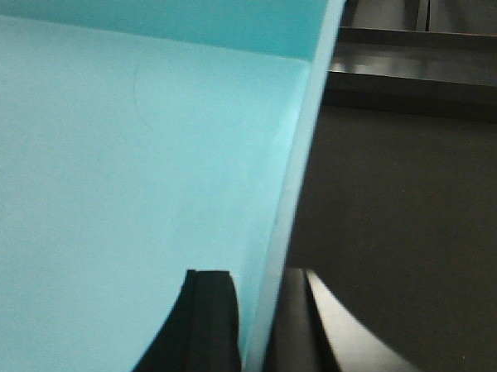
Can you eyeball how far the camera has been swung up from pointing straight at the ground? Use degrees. 47
